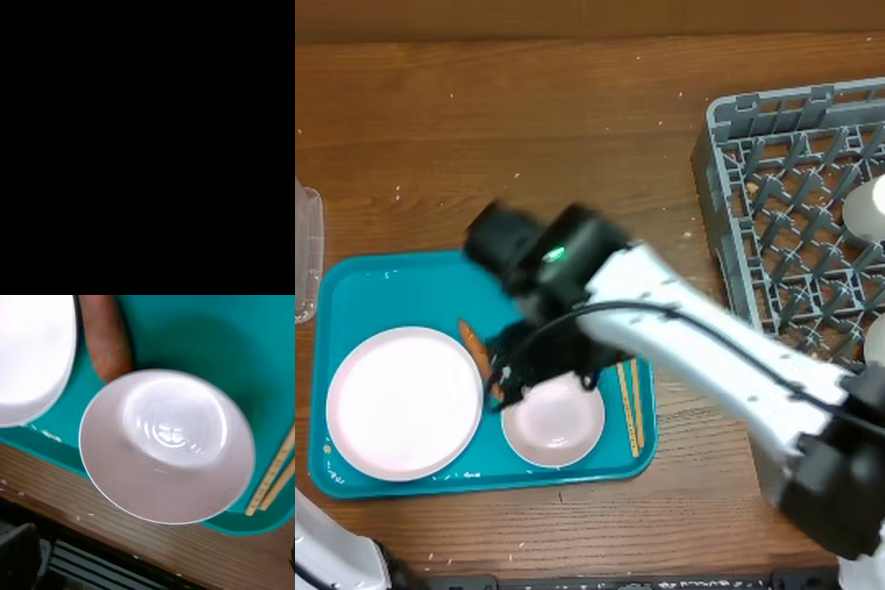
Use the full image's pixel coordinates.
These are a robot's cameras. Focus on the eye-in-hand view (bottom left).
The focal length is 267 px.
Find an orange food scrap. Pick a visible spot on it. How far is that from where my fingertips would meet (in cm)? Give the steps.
Where the fingertips would meet: at (165, 539), depth ≈ 9.5 cm
Orange food scrap: at (104, 339), depth ≈ 17.1 cm
Ahead = object depth - fingertip depth = 17.1 - 9.5 = 7.6 cm
Right of the fingertips ≈ -3.9 cm
Down from the fingertips ≈ -10.0 cm
Total distance = √(ahead² + right² + down²) = √(7.6² + (-3.9)² + (-10.0)²) = 13.2 cm
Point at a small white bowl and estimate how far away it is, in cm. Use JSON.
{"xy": [168, 446], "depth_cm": 21.5}
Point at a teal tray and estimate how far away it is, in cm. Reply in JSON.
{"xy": [234, 344], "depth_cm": 18.4}
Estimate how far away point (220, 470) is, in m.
0.202
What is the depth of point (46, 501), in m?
0.292
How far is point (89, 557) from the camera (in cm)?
29.4
